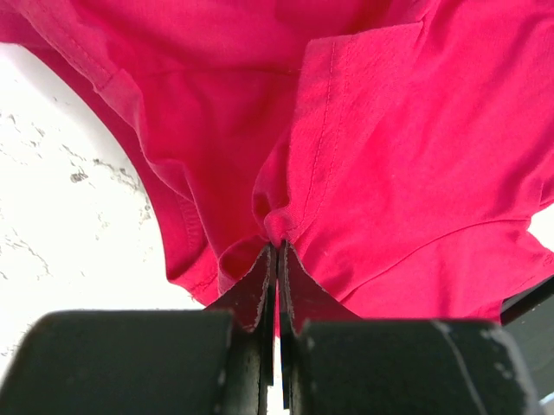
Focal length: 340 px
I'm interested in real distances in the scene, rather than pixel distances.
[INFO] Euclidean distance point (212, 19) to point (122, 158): 10.0 cm
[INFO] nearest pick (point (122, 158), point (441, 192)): point (122, 158)
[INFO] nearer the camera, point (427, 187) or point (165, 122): point (165, 122)
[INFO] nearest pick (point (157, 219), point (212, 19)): point (212, 19)
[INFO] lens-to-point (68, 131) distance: 20.4 cm
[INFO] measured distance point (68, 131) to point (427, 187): 24.3 cm
